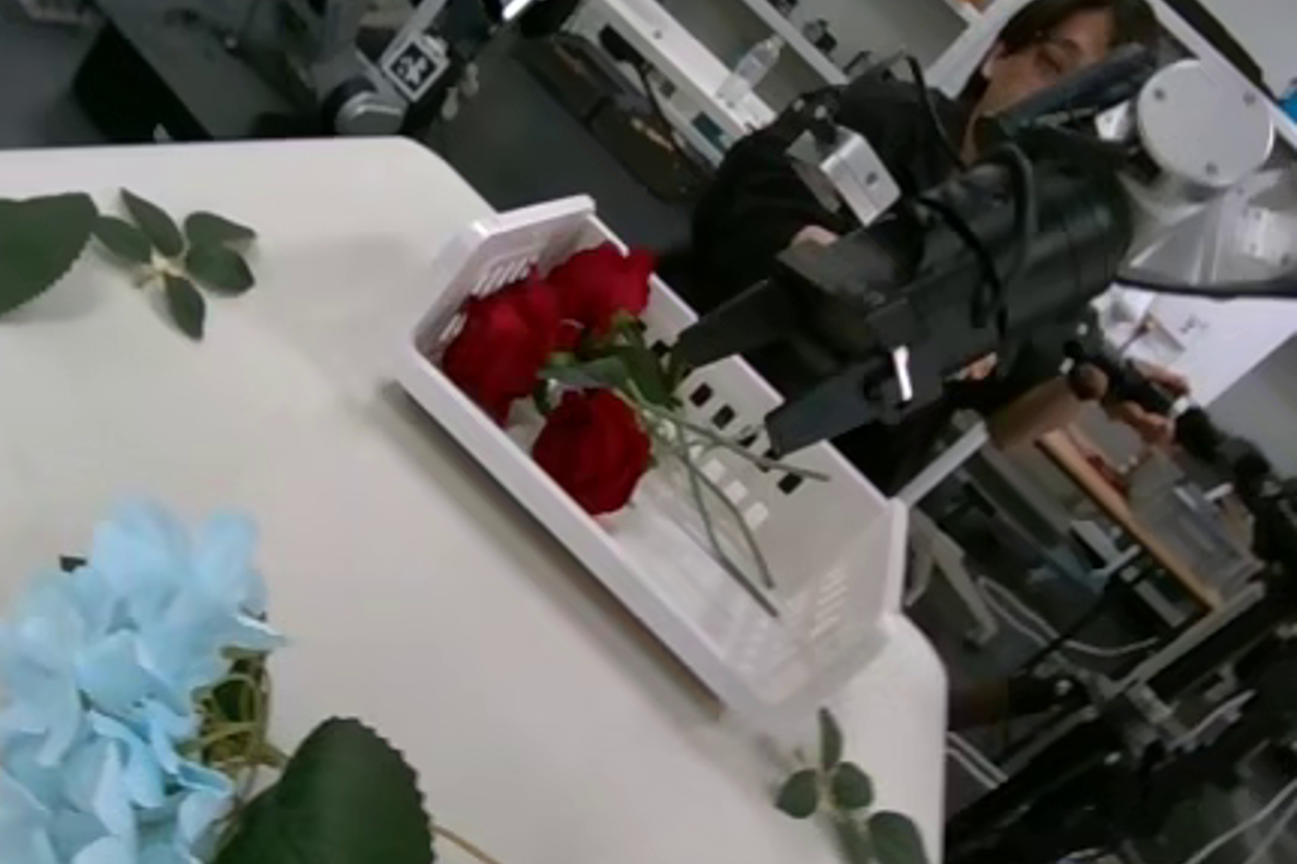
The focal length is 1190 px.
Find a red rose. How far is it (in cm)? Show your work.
Pixel: (597, 447)
Opposite edges: (558, 409), (634, 485)
Span in pixels = √((634 - 558)² + (485 - 409)²) = 107 px
True span ≈ 7.1 cm
Depth = focal length · true span / span in pixels = 1190 · 7.1 / 107 = 79.0 cm
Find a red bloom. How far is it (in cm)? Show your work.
Pixel: (597, 287)
Opposite edges: (590, 252), (621, 314)
Span in pixels = √((621 - 590)² + (314 - 252)²) = 69 px
True span ≈ 5.2 cm
Depth = focal length · true span / span in pixels = 1190 · 5.2 / 69 = 89.7 cm
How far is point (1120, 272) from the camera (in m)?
0.598
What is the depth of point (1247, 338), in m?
2.833
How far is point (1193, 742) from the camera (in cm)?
104.8
